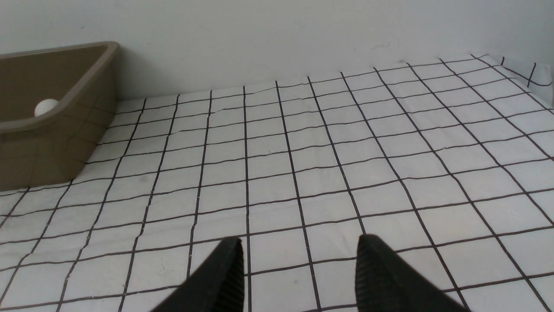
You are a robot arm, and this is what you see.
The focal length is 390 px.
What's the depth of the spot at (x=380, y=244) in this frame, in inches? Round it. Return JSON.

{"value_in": 4}

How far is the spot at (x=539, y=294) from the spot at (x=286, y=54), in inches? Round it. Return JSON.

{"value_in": 17}

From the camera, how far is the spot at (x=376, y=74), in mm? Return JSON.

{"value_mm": 562}

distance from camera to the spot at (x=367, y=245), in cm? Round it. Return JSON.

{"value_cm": 11}

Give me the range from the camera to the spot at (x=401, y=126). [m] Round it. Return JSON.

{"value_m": 0.44}

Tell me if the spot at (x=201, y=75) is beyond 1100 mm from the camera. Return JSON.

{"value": false}

